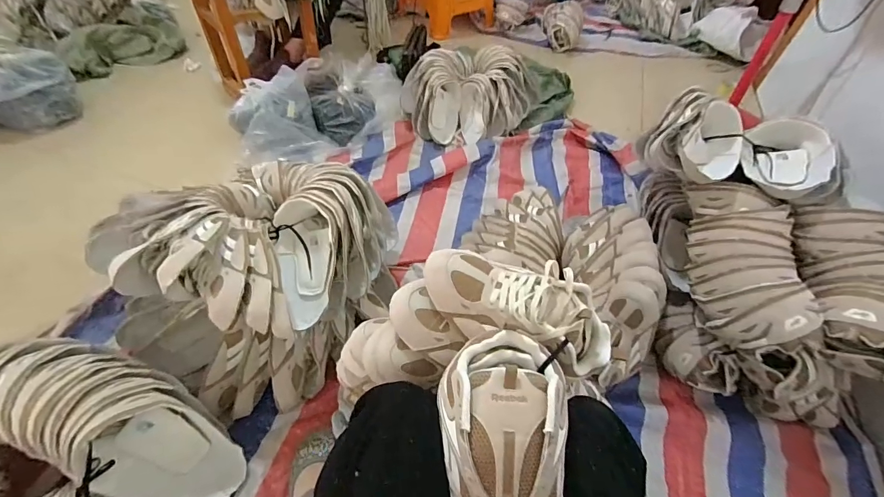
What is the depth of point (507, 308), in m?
0.493
